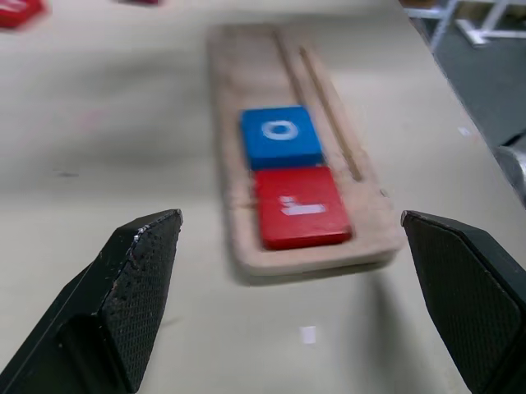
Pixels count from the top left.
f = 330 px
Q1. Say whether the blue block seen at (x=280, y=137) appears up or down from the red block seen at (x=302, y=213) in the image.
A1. Up.

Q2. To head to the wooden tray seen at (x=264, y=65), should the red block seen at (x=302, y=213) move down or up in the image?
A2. Up.

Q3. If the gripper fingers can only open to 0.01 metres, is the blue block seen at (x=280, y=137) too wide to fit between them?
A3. Yes.

